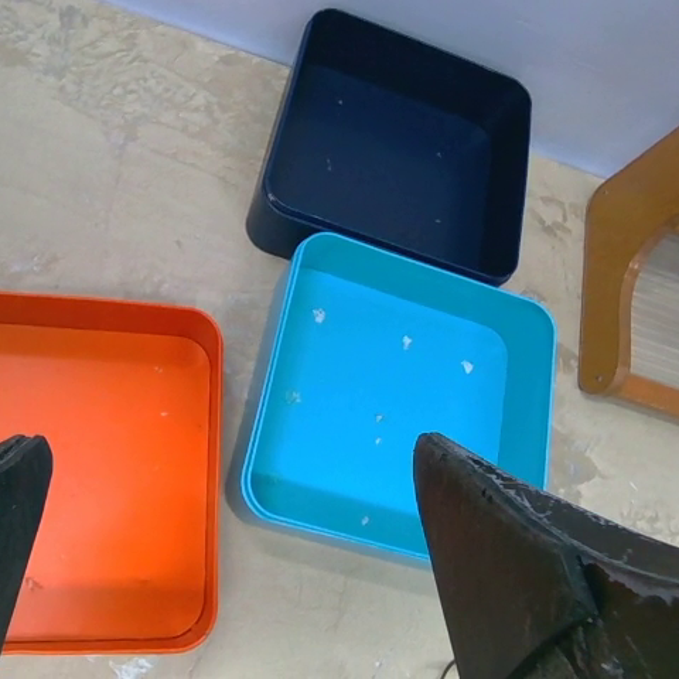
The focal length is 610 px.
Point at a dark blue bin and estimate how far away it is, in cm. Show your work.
Position in the image: (395, 156)
Opposite edges: (277, 124), (524, 195)
Span in pixels = √((524 − 277)² + (195 − 124)²) = 257 px
Actual span ≈ 19.5 cm
Distance from the camera = focal length × actual span / span in pixels = 610 × 19.5 / 257 = 46.3 cm
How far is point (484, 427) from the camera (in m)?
0.434
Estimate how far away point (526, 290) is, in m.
0.481
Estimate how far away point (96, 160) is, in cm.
43.4
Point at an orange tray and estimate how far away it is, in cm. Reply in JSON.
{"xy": [82, 371], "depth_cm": 38.4}
